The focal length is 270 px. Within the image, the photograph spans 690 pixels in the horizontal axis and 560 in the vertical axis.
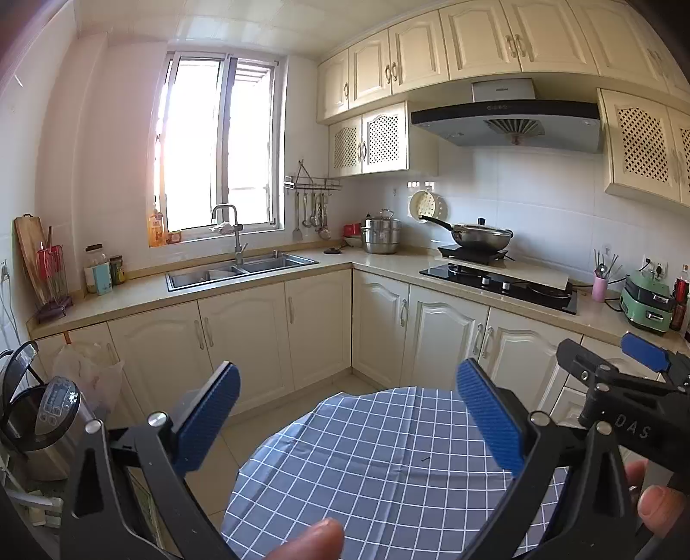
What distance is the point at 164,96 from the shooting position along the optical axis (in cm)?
103.6

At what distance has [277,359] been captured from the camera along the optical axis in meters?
1.30

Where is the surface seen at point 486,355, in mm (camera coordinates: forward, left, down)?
(961, -573, 279)

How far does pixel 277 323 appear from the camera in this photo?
4.120ft

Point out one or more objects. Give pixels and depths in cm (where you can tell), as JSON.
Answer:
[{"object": "white plastic bag", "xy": [90, 374]}, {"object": "rice cooker", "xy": [47, 413]}, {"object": "sink", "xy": [242, 269]}, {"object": "blue checked cloth", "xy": [367, 465], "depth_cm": 36.4}]

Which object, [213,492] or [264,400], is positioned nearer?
[213,492]

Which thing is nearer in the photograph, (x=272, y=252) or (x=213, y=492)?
(x=213, y=492)

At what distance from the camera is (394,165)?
1.44 metres

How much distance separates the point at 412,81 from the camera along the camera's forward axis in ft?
3.45

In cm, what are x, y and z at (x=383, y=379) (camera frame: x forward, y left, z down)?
(149.3, -21.4, 54.2)

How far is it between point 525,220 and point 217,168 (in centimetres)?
187.2

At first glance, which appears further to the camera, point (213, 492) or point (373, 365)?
point (373, 365)

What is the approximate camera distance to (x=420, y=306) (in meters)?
1.19

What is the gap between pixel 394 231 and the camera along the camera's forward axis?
5.605 ft

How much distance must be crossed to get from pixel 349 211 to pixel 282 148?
0.74 meters

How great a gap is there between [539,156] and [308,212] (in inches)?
62.10

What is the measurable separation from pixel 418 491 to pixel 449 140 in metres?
1.62

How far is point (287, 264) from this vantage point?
1.54m
